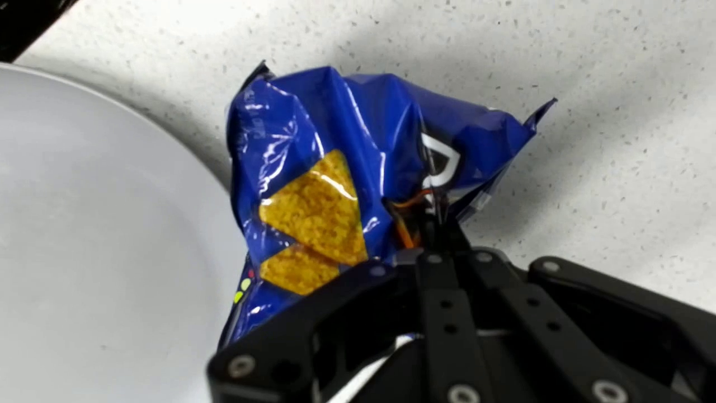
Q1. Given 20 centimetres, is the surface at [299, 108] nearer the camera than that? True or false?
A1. true

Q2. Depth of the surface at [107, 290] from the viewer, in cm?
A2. Roughly 23.8 centimetres from the viewpoint.

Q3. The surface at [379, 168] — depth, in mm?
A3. The surface at [379, 168] sits about 145 millimetres away.

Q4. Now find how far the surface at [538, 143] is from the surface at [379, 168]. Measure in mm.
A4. I'd say 136 millimetres.

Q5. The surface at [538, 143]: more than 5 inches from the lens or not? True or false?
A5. true

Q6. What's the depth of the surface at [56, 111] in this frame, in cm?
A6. Maybe 20.2 centimetres.

